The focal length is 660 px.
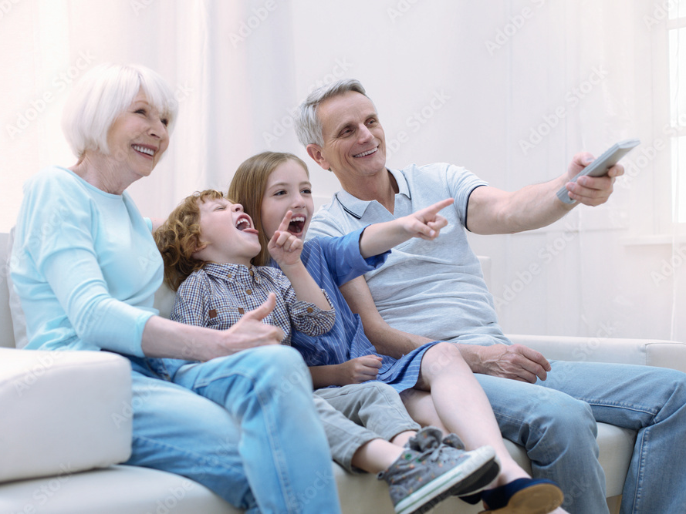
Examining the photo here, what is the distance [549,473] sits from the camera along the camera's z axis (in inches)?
49.7

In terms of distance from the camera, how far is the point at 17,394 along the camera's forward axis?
901mm

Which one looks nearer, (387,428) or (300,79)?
(387,428)

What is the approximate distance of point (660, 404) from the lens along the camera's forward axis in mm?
1419

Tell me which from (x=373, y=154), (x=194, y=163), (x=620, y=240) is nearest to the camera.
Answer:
(x=373, y=154)

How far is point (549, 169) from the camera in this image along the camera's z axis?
9.66ft

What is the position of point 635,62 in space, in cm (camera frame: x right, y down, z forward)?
(117, -78, 263)

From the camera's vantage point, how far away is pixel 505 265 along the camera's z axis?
3097mm

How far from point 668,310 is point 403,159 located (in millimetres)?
1258

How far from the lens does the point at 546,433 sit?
4.10 ft

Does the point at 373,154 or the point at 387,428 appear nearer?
the point at 387,428

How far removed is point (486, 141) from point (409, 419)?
86.7 inches

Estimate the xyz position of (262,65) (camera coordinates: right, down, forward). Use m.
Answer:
(-0.29, -0.69, 2.39)

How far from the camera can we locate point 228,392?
3.43 ft

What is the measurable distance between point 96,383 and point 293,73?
1.73 m

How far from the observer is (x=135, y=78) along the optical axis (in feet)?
4.33

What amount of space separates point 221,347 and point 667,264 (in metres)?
2.04

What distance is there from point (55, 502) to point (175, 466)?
7.5 inches

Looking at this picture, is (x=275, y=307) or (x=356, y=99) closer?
(x=275, y=307)

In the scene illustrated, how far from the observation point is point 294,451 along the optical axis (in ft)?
3.10

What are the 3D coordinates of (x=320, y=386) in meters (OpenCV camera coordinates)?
(-0.05, 0.28, 1.45)

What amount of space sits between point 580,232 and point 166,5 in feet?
6.03

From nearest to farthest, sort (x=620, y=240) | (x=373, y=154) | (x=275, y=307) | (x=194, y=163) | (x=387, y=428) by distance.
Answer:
(x=387, y=428) < (x=275, y=307) < (x=373, y=154) < (x=194, y=163) < (x=620, y=240)
